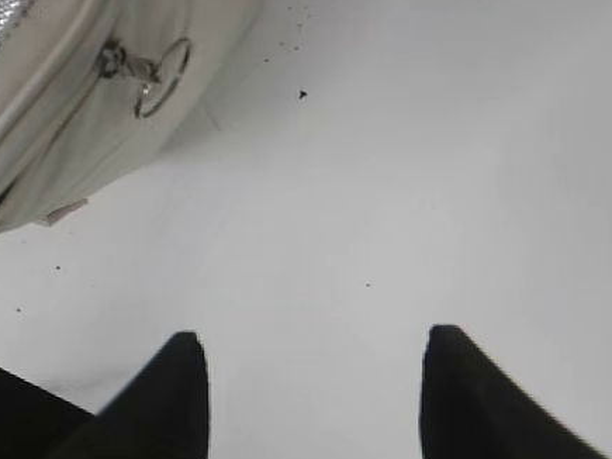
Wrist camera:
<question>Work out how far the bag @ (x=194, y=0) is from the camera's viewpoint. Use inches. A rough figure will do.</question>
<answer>That's 10 inches.</answer>
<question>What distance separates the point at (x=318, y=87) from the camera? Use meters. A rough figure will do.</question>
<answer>Roughly 0.30 meters from the viewpoint.</answer>
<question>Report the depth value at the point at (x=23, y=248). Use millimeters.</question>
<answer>Roughly 344 millimeters from the viewpoint.</answer>
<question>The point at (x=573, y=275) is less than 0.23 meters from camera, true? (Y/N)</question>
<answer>N</answer>
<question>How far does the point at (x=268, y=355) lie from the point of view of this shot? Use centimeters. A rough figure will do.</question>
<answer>That's 33 centimeters.</answer>
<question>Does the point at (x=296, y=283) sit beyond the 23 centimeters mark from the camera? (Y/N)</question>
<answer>Y</answer>
